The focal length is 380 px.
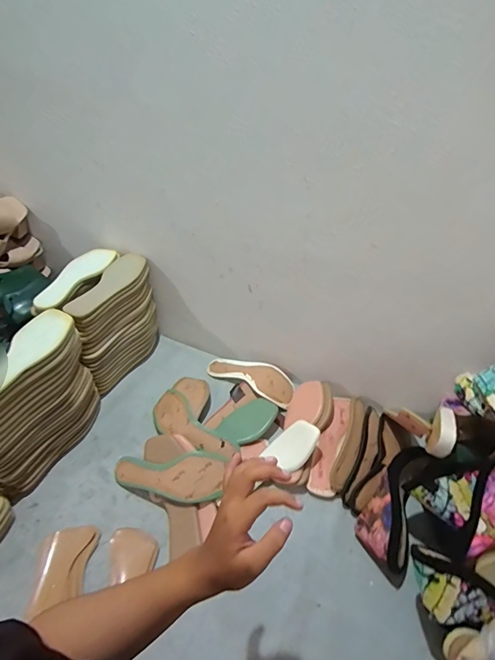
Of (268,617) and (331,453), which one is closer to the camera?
(268,617)

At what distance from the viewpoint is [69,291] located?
32.23 inches

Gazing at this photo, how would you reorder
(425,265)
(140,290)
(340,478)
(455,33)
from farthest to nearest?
(140,290) → (340,478) → (425,265) → (455,33)

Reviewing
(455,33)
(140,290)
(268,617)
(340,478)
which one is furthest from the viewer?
(140,290)

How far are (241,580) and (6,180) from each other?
1.024 m

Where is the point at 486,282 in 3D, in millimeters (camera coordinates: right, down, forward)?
(392, -77, 621)

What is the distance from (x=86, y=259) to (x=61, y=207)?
8.72 inches

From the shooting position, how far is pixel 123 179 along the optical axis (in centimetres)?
95.5

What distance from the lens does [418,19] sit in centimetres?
45.5

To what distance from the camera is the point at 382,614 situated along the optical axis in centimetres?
57.6

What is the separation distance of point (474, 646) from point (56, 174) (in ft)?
3.760

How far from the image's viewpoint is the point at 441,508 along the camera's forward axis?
1.946 ft

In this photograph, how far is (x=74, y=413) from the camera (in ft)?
2.428

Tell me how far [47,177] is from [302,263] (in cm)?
65.2

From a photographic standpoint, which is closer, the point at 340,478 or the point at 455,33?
the point at 455,33

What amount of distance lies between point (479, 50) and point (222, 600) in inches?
32.75

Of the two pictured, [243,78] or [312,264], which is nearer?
[243,78]

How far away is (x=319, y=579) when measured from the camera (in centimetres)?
60.4

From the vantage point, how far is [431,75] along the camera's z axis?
0.488 m

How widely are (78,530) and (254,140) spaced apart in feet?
2.391

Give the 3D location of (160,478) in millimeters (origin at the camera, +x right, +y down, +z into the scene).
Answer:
(-156, 265, 673)

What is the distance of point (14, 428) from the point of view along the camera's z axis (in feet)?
2.032

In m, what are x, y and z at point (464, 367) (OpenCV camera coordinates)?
(0.414, 0.071, 0.720)
